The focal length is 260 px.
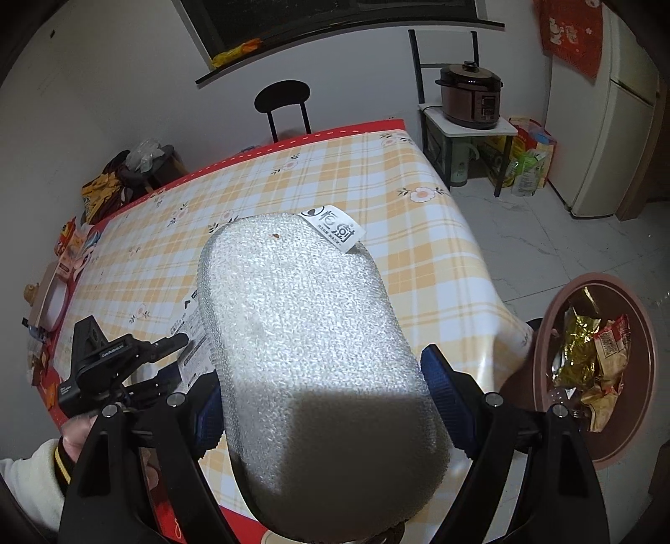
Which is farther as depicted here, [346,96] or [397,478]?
[346,96]

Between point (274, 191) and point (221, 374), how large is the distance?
37.8 cm

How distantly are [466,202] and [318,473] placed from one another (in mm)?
1402

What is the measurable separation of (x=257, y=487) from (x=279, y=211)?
0.362 m

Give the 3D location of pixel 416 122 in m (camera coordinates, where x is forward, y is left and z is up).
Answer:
(1.194, -0.462, 0.869)

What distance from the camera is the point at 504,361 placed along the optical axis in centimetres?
21.5

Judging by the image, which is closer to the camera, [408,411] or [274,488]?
[274,488]

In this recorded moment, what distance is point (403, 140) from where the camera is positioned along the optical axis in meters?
0.382

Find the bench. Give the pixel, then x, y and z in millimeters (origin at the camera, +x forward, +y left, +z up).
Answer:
[419,234], at (260, -91, 46)

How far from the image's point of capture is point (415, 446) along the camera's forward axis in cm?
8.3

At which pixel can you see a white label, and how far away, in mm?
(335,228), 128 mm

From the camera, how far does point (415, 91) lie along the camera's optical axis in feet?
3.353

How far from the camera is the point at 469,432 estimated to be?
6.0 centimetres

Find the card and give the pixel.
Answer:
(191, 331)

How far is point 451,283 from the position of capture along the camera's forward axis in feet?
0.699

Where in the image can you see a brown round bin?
(628, 423)

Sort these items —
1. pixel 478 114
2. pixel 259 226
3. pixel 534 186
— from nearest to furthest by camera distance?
1. pixel 259 226
2. pixel 478 114
3. pixel 534 186

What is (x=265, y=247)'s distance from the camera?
109 millimetres

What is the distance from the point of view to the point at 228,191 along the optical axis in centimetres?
45.8

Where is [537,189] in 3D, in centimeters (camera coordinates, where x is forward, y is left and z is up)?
(109.5, -120.4, 52.4)

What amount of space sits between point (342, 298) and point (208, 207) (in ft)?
1.479
